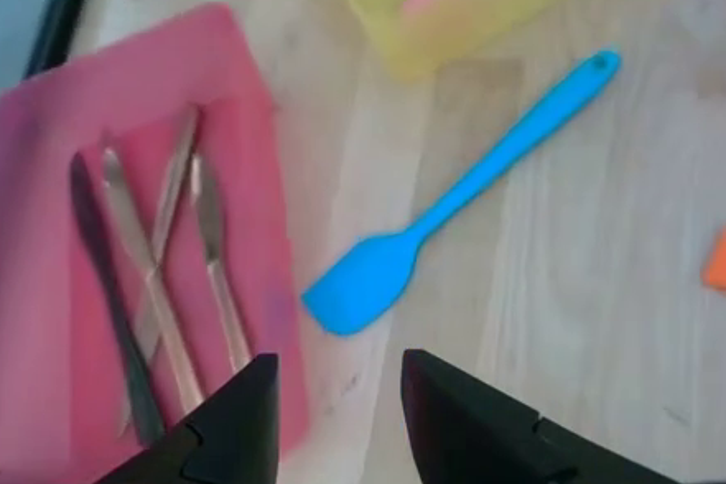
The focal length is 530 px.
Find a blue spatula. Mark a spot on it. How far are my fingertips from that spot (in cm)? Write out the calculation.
Where the fingertips would meet: at (335, 370), depth ≈ 11.0 cm
Blue spatula: at (455, 198), depth ≈ 28.3 cm
Ahead = object depth - fingertip depth = 28.3 - 11.0 = 17.3 cm
Right of the fingertips ≈ 8.0 cm
Down from the fingertips ≈ -6.1 cm
Total distance = sqrt(ahead^2 + right^2 + down^2) = sqrt(17.3^2 + 8.0^2 + (-6.1)^2) = 20.0 cm
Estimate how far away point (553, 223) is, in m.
0.268
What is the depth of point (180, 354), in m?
0.323
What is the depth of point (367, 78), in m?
0.326
